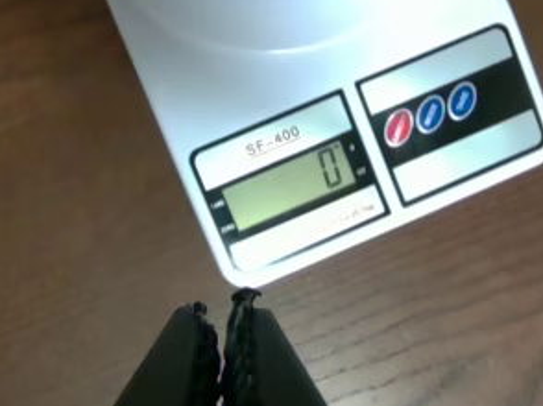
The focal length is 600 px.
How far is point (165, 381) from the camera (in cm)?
6.9
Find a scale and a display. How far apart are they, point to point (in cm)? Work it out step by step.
Scale: at (342, 87), depth ≈ 24.3 cm
Display: at (309, 176), depth ≈ 24.3 cm
Gap across the image ≈ 3.8 cm
Depth gap = 24.3 - 24.3 = 0.0 cm
Distance = sqrt(gap across the image^2 + depth gap^2) = sqrt(3.8^2 + 0.0^2) = 3.8 cm
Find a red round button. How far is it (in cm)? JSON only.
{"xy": [399, 124], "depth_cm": 24.5}
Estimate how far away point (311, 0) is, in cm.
22.2
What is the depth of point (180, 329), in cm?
8.4
